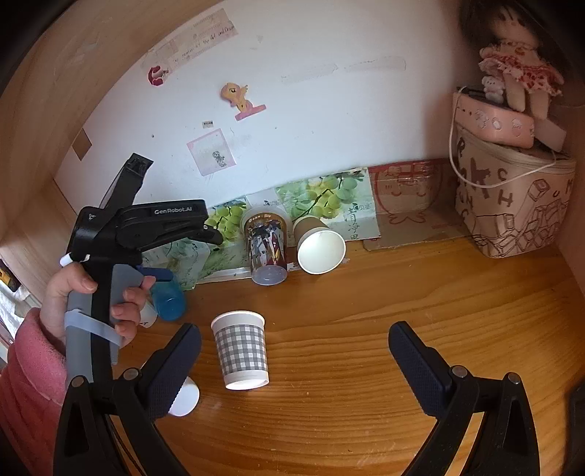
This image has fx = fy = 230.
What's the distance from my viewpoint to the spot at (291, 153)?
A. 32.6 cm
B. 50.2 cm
A
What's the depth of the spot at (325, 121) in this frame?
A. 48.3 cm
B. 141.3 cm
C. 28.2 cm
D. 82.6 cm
C
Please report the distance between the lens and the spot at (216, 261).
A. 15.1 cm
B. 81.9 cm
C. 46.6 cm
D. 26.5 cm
C
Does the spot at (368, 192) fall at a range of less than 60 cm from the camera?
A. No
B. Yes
B
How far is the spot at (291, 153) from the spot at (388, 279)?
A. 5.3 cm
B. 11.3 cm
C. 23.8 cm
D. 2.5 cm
C
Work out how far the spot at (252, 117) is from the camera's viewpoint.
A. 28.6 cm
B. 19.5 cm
A
